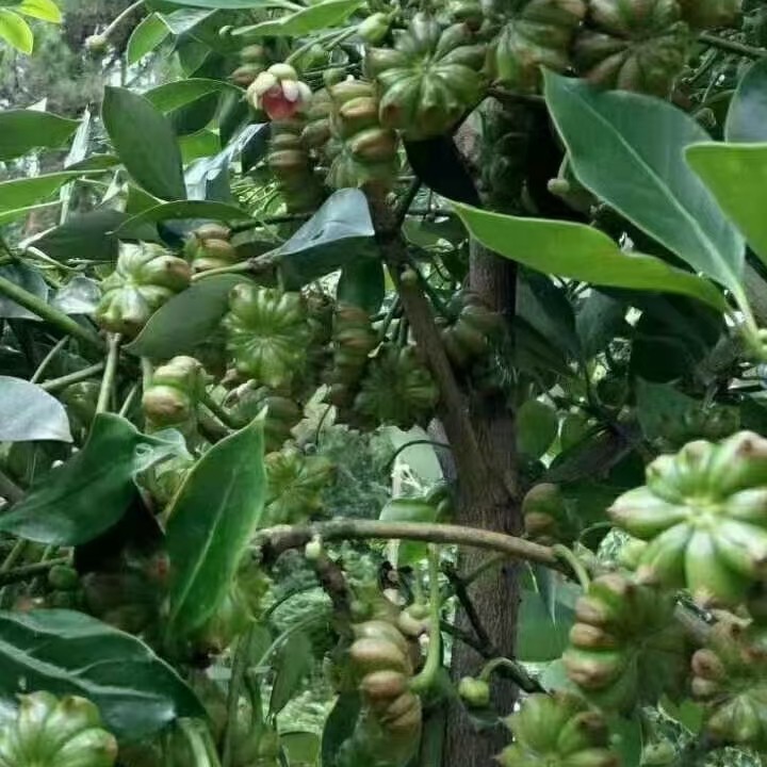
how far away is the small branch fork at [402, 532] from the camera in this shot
Roughly 28.2 inches.
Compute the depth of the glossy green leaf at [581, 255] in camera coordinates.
Roughly 25.9 inches.
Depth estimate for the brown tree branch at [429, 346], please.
Roughly 34.2 inches.
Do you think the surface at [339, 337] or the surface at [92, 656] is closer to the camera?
The surface at [92, 656].
